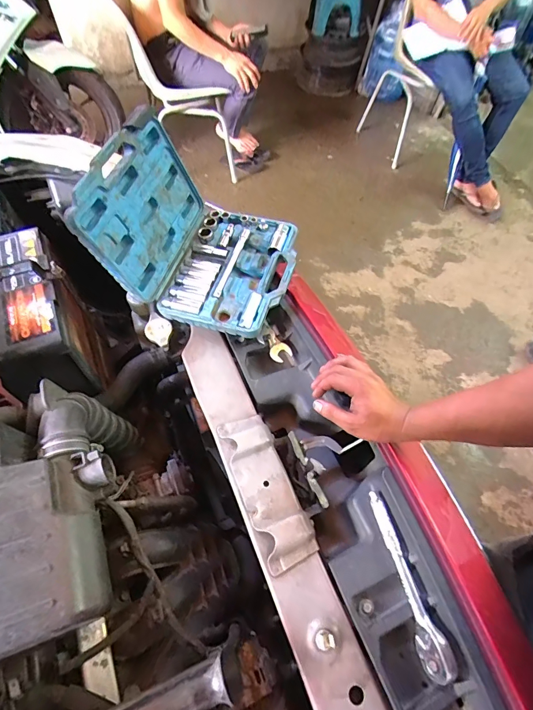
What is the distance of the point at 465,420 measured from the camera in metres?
0.429

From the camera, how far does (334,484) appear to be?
21.71 inches

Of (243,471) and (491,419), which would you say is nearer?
(491,419)

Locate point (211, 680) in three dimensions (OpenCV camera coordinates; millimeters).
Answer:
(-51, 307, 360)

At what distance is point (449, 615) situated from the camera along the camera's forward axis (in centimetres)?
42.6

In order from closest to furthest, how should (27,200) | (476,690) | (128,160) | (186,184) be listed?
1. (476,690)
2. (128,160)
3. (186,184)
4. (27,200)

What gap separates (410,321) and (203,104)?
133.0 centimetres

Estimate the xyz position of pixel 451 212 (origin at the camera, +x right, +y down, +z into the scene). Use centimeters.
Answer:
(98.0, -75.4, 202.9)

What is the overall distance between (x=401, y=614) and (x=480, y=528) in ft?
3.031

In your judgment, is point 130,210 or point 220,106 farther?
point 220,106

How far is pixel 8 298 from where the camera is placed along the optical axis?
0.564 metres

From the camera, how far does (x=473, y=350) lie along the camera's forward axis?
156.8 cm

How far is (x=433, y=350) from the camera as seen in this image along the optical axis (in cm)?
155.9

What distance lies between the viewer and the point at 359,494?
20.15 inches

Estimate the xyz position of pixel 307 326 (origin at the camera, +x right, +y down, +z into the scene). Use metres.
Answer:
(0.067, -0.046, 0.618)

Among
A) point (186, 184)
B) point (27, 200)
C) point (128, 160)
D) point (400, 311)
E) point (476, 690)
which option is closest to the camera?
point (476, 690)

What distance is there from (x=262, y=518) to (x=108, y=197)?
1.554 feet

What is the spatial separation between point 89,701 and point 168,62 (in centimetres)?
199.3

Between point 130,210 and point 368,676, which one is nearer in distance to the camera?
point 368,676

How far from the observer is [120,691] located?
1.384 feet

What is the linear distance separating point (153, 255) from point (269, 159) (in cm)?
165.8

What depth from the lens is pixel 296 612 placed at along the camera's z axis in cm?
42.8

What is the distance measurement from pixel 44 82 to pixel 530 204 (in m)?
2.463
